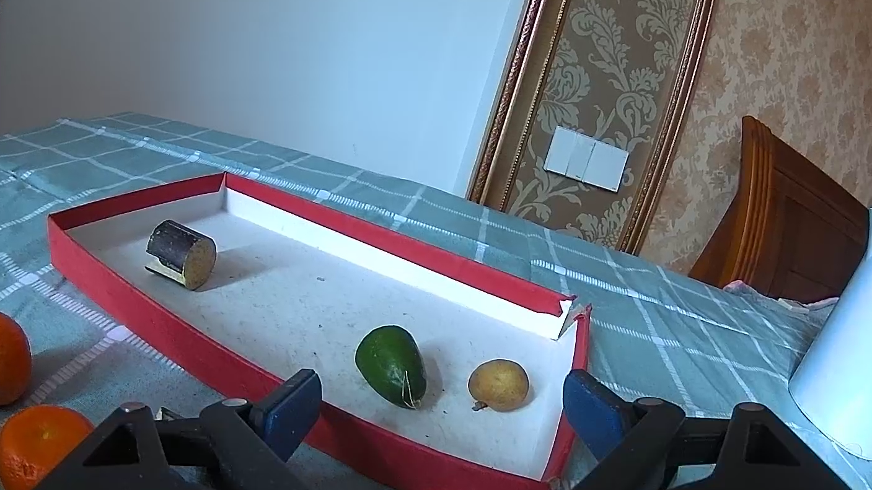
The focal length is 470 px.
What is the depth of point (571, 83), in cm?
79.2
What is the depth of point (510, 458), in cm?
20.5
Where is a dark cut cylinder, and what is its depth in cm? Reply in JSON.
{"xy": [180, 251], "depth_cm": 23.3}
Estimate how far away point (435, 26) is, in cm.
79.7
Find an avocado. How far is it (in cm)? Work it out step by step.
Pixel: (387, 357)
Edges: (370, 331), (419, 404)
Apparent size = √((419 − 370)² + (404 − 331)²) = 88 px
Real size ≈ 4.2 cm
Distance = focal length × real size / apparent size = 470 × 4.2 / 88 = 22.4 cm
